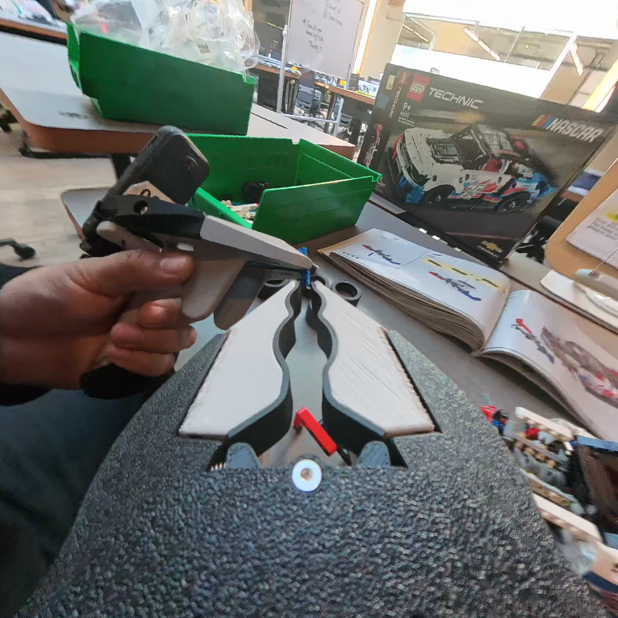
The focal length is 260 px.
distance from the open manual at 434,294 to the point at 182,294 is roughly 30.0 cm
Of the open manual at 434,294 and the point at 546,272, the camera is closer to the open manual at 434,294.
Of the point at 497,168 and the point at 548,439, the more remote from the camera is the point at 497,168.
